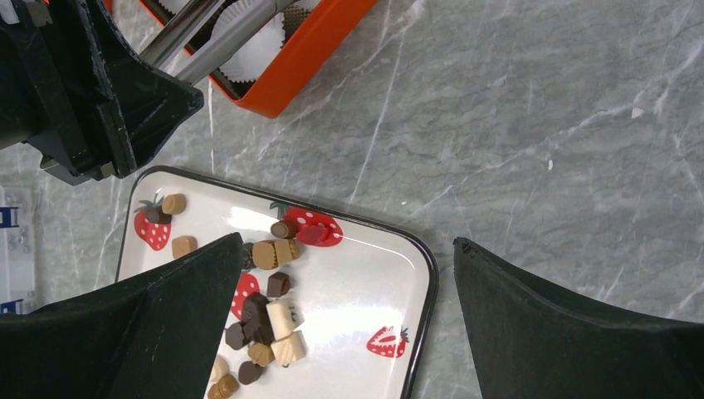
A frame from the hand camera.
Q1. the depth at the spot at (653,69) in centimeters? No need to be exact. Reply in plain English.
A1. Looks like 28 cm.

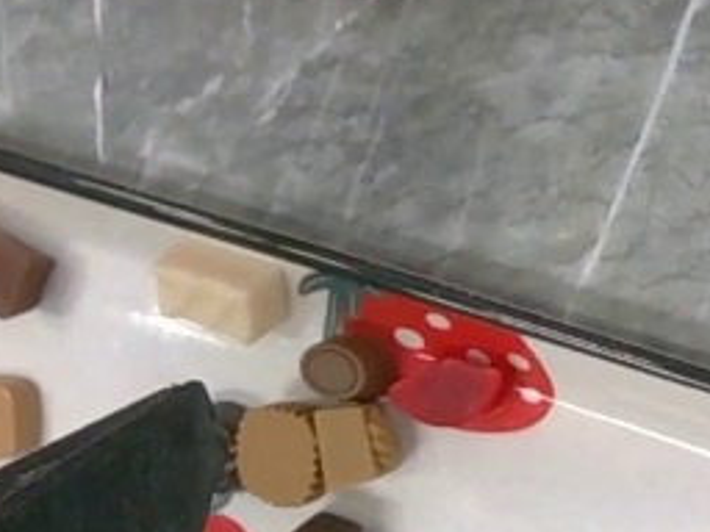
Q2. the depth at the spot at (536,447) in centimeters? No need to be exact. Reply in plain English.
A2. Looks like 34 cm.

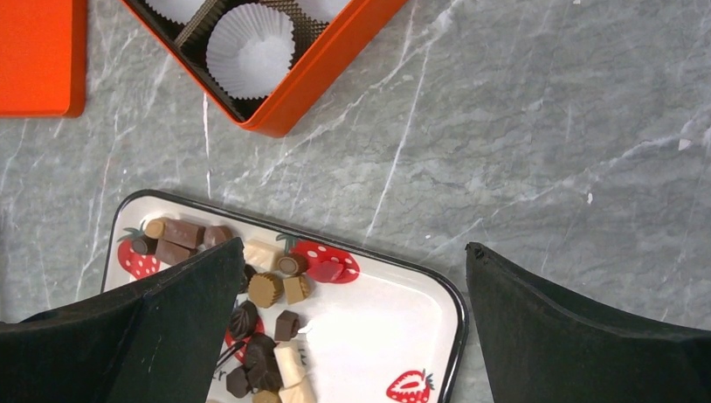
Q3. the depth at the spot at (630,83) in centimeters? No need to be exact. Reply in plain English.
A3. Looks like 28 cm.

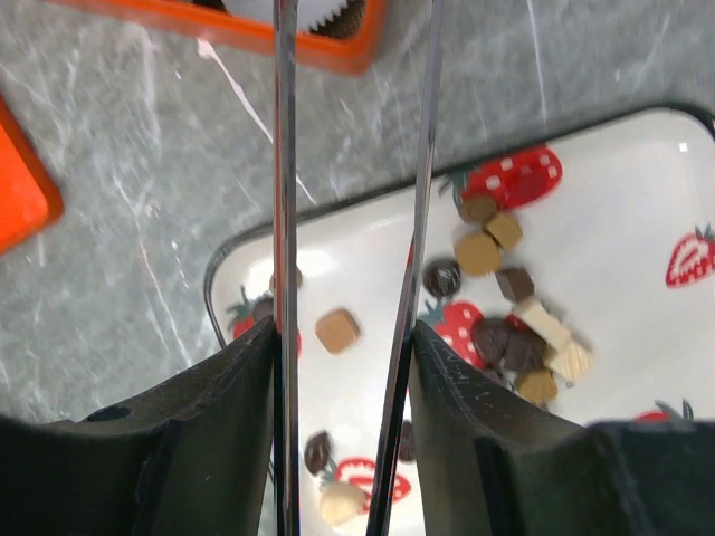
Q4. the depth at the spot at (123,209) in centimeters? No need to be exact. Reply in plain English.
A4. Looks like 34 cm.

